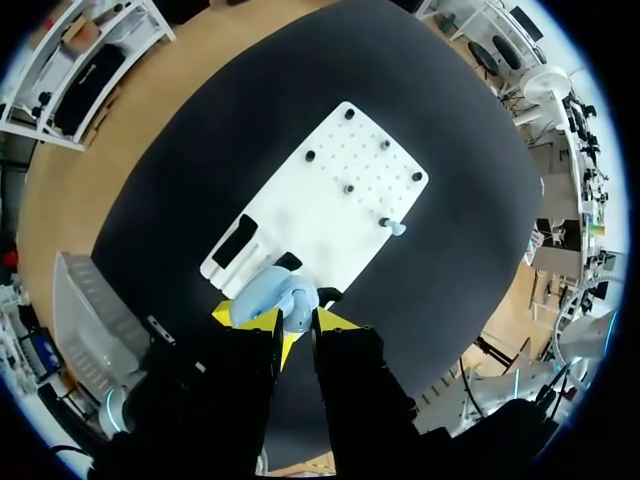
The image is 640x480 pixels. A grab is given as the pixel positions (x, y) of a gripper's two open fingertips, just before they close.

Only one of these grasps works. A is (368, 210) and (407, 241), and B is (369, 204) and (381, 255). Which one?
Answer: A

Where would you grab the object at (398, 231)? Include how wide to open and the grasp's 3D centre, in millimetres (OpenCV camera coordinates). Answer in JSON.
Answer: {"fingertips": [[379, 238], [395, 214]], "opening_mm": 36, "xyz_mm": [100, -9, 247]}

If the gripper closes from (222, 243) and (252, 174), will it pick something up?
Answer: No

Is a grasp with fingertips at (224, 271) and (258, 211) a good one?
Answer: Yes

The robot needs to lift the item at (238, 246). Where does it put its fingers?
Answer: [[225, 273], [253, 206]]

